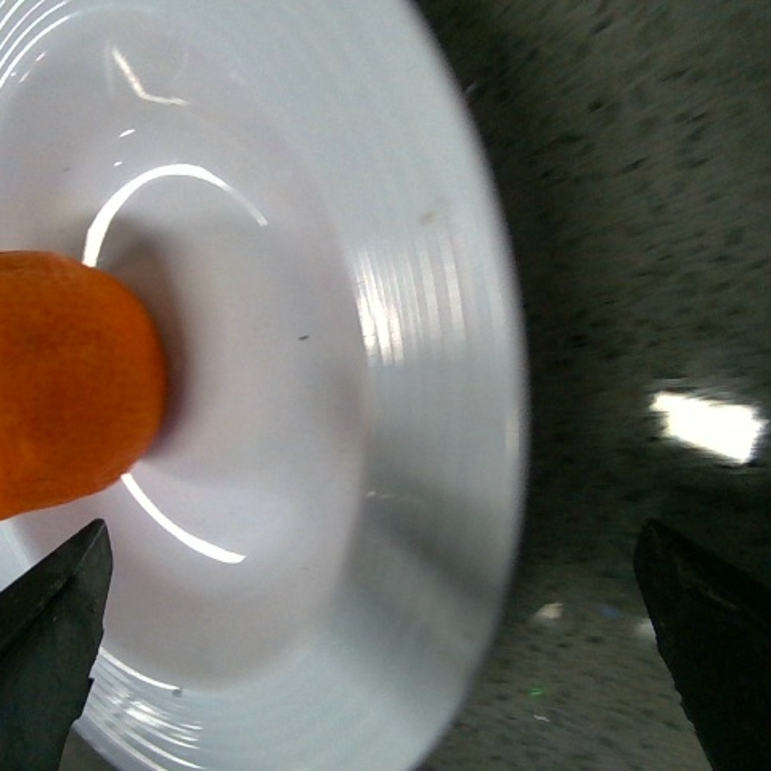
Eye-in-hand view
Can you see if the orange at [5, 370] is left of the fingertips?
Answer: Yes.
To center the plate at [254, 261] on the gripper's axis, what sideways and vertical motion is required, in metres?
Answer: It's 0.021m to the left and 0.021m up in the gripper's frame.
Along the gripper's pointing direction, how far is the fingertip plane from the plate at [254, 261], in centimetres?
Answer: About 7.2cm, forward only.
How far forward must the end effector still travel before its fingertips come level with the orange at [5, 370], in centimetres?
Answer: About 4.9cm, forward only.
